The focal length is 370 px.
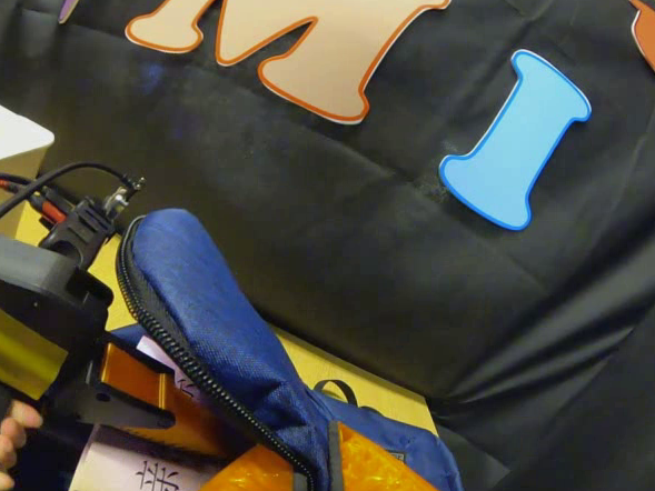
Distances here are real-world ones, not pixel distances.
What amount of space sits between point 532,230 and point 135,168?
0.588 m

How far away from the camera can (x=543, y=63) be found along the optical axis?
1.288ft

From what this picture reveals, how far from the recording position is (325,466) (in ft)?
0.322

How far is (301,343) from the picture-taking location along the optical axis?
1.724ft

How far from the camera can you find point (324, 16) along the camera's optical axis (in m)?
0.371

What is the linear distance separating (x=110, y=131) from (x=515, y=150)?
1.907ft

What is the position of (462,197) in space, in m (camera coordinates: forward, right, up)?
(0.451, 0.179, 0.076)

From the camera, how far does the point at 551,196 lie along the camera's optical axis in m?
0.448

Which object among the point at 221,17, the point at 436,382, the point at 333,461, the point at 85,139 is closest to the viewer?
the point at 333,461

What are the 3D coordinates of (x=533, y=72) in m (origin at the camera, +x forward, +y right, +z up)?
(0.398, 0.295, 0.293)

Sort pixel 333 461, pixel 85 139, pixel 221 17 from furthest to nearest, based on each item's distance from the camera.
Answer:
pixel 85 139 → pixel 221 17 → pixel 333 461

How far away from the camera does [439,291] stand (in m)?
0.491

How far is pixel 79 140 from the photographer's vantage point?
43.9 centimetres

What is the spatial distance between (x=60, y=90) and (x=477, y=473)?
1.155m

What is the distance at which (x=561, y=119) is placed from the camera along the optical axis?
417 mm

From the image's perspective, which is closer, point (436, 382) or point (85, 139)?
point (85, 139)

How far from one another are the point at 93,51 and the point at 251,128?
0.321 meters

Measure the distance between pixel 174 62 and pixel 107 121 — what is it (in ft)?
0.463

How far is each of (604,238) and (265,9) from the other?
2.091 feet

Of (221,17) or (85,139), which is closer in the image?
(221,17)

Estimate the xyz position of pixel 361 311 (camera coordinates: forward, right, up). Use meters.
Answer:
(0.507, 0.050, -0.108)

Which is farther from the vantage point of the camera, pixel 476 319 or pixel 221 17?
pixel 476 319

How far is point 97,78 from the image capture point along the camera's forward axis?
0.403 metres
